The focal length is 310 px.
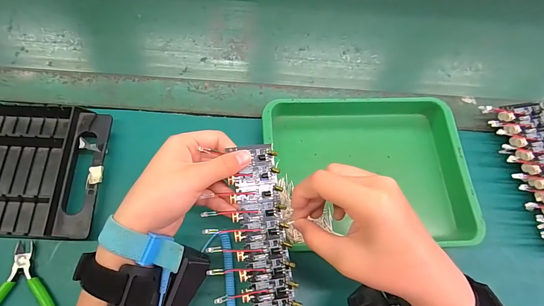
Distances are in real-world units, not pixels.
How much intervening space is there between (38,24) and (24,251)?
0.990 ft

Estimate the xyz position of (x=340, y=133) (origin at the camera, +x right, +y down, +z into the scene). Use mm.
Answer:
(76, -23, 373)

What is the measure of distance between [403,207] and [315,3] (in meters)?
0.374

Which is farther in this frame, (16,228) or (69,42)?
(69,42)

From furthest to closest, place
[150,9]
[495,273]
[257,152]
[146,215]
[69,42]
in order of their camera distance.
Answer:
1. [150,9]
2. [69,42]
3. [495,273]
4. [257,152]
5. [146,215]

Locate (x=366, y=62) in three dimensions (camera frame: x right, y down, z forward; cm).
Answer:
(12.4, -12.2, 44.0)

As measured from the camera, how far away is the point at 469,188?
35.1 cm

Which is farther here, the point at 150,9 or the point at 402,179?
the point at 150,9

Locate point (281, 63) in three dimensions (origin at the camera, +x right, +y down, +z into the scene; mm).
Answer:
(10, -119, 421)

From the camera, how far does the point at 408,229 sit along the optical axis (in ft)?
0.720

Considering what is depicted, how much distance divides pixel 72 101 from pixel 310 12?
1.144 feet

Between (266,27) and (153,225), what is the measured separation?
32.9 centimetres

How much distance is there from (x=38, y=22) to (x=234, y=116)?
0.305 metres

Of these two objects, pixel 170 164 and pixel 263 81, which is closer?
pixel 170 164

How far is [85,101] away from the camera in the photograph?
1.143 ft

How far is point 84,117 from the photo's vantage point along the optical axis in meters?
0.322

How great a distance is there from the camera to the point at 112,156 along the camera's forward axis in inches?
12.62

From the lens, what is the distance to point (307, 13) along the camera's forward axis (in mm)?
471

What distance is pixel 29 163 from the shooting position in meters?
0.314

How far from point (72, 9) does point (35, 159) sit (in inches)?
9.28

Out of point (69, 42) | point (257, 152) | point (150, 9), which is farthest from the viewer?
point (150, 9)

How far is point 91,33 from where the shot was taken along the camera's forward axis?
0.400 metres

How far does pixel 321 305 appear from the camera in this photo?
1.019ft
